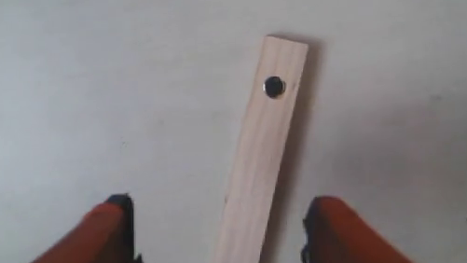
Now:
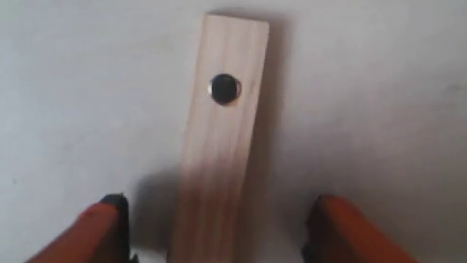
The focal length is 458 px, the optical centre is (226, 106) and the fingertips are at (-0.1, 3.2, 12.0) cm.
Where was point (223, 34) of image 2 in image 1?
[276, 49]
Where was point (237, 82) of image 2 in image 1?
[283, 83]
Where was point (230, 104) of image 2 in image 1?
[277, 98]
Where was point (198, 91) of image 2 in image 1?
[255, 87]
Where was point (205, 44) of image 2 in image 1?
[263, 55]
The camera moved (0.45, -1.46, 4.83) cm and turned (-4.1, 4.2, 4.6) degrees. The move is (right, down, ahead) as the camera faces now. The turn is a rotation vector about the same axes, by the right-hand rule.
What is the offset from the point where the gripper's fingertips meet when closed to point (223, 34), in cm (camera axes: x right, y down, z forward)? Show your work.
In image 1: (276, 49)
Lens distortion: small
Without the rotation = (276, 49) rotated by (4.1, -4.2, -4.6) degrees = (237, 13)
Disparity in y = 13 − 34 = -21 px
Pixels from centre = 13 − 106 = -93 px
Depth = (focal length × move down − pixels from centre × move ahead) / disparity = (458 × (-1.46) − (-93) × 4.83) / (-21) = (-668.68 − (-449.19)) / (-21) = -219.49 / (-21) = 10.5 cm
Right of the camera = (x − centre x) × depth / focal length = (223 − 226) × 10.5 / 458 = -0.1 cm
Down from the camera = (y − centre y) × depth / focal length = (34 − 106) × 10.5 / 458 = -1.7 cm
From the fingertips = (right, down, depth) − fingertips = (-0.1, -1.7, 10.5) − (-0.1, 3.2, 12.0) = (0.0, -4.9, -1.5) cm
Is that point where the fingertips would close? no
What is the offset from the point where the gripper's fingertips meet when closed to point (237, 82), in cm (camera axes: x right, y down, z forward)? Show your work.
In image 1: (283, 83)
Lens distortion: small
Without the rotation = (283, 83) rotated by (4.1, -4.2, -4.6) degrees = (246, 47)
Disparity in y = 47 − 82 = -35 px
Pixels from centre = 47 − 106 = -59 px
Depth = (focal length × move down − pixels from centre × move ahead) / disparity = (458 × (-1.46) − (-59) × 4.83) / (-35) = (-668.68 − (-284.97)) / (-35) = -383.71 / (-35) = 11.0 cm
Right of the camera = (x − centre x) × depth / focal length = (237 − 226) × 11.0 / 458 = 0.3 cm
Down from the camera = (y − centre y) × depth / focal length = (82 − 106) × 11.0 / 458 = -0.6 cm
From the fingertips = (right, down, depth) − fingertips = (0.3, -0.6, 11.0) − (-0.1, 3.2, 12.0) = (0.4, -3.8, -1.0) cm
Is that point where the fingertips would close? no
